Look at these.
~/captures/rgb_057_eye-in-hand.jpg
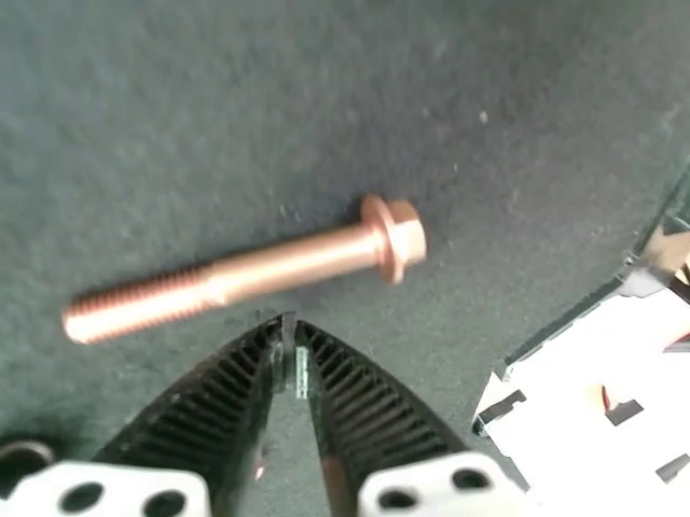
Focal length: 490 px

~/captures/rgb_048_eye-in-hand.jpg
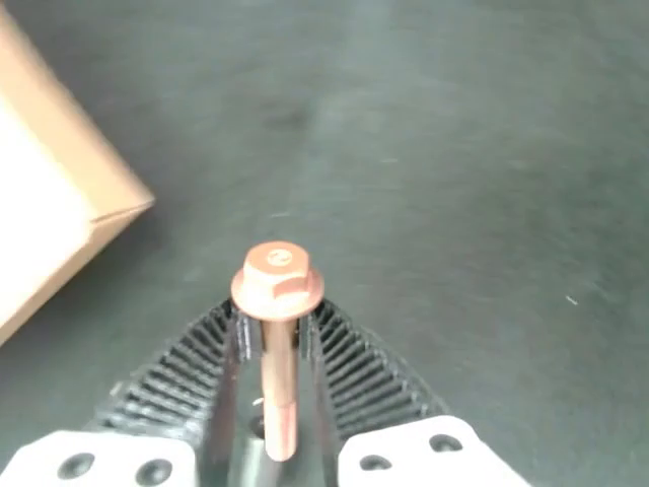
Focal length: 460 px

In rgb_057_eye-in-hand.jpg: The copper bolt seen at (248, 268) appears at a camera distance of 117 millimeters.
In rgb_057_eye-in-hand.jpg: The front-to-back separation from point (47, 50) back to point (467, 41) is 29 millimeters.
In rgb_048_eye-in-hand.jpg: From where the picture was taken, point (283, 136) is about 161 millimeters away.
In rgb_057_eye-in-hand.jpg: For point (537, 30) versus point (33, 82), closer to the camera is point (33, 82).
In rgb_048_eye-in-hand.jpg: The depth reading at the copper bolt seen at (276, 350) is 124 millimeters.
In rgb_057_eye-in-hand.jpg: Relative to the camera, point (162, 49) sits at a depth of 81 millimeters.
